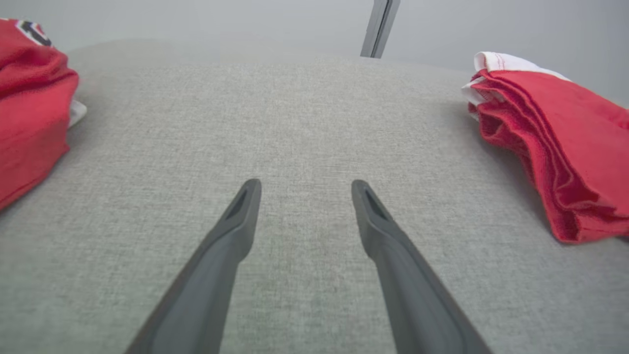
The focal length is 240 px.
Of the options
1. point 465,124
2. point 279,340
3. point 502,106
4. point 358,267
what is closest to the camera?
point 279,340

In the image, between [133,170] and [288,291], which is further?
[133,170]

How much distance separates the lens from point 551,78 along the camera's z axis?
0.639 feet

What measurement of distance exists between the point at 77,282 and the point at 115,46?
317 millimetres

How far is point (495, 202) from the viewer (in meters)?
0.163

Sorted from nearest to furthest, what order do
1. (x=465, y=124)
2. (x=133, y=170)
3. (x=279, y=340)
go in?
(x=279, y=340) → (x=133, y=170) → (x=465, y=124)

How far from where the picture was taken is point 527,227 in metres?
0.152

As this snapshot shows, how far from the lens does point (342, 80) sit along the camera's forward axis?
0.264 metres

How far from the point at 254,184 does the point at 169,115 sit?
138 millimetres

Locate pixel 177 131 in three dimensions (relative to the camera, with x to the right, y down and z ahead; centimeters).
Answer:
(-10.2, -2.8, 17.7)

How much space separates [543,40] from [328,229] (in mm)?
857

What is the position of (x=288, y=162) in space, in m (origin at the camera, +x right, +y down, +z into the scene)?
(-0.018, -0.004, 0.166)

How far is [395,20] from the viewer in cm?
58.8

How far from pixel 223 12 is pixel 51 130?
1.791 ft

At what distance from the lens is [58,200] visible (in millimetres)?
130

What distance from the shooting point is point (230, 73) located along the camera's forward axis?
0.249 metres

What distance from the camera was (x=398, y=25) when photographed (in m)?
0.596

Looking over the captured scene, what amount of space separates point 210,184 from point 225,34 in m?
0.573

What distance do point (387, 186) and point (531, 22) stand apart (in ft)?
2.506

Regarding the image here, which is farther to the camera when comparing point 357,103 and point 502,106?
point 357,103

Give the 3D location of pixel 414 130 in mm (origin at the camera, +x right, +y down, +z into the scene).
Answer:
(87, -34, 209)

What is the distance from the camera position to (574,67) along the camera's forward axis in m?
0.654

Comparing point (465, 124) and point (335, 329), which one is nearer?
point (335, 329)
